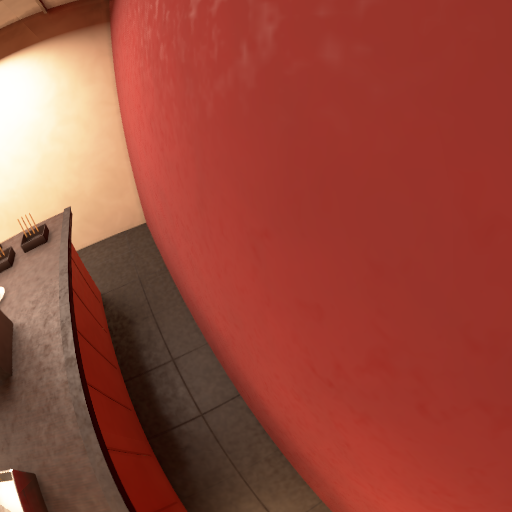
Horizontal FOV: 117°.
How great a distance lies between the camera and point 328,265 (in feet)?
1.115

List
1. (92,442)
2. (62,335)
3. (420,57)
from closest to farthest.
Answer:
(420,57)
(92,442)
(62,335)

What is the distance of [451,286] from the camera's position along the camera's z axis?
0.605 feet

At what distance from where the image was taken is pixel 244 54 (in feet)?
0.971

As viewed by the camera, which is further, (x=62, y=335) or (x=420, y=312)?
(x=62, y=335)

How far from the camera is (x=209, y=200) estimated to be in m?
0.661

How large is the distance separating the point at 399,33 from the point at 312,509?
2.216 meters

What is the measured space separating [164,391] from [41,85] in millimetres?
3288

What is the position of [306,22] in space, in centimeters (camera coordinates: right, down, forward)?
(5.6, -25.8, 18.8)

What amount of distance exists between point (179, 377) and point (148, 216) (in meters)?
1.764

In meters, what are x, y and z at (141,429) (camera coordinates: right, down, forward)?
(-0.884, 1.340, 1.475)

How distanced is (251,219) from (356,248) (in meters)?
0.252

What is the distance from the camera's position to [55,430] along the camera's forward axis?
0.626m

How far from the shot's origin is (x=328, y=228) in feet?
1.025

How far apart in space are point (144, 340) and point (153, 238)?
147.5cm

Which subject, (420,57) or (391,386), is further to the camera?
(391,386)

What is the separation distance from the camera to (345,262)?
1.009 ft

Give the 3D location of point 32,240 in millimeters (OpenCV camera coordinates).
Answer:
(-1701, -118, 1376)

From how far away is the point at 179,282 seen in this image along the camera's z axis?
7.048ft

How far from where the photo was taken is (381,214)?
0.233m

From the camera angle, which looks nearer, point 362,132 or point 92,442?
point 362,132

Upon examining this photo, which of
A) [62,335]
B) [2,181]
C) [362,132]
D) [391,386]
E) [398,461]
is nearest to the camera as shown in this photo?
[362,132]

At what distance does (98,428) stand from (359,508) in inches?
44.67
